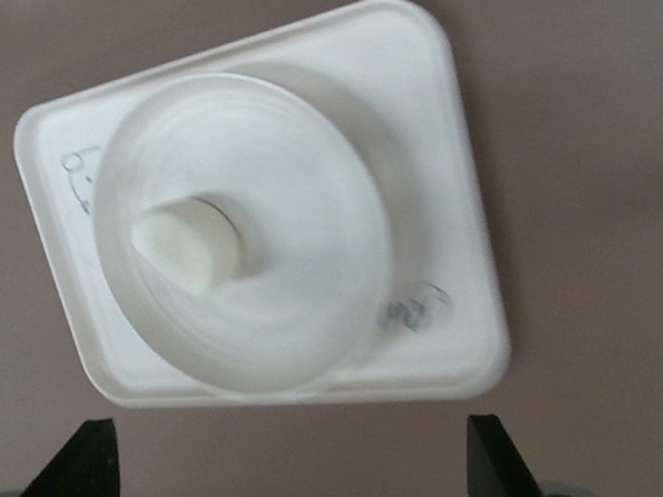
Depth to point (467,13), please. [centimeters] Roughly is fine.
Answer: 28 cm.
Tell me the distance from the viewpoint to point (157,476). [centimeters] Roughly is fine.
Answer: 46 cm.
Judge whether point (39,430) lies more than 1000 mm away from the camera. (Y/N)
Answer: N.
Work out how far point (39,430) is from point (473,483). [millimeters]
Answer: 460 mm.
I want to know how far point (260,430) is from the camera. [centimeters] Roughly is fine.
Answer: 41 cm.
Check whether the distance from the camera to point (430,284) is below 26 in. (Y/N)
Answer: Y.
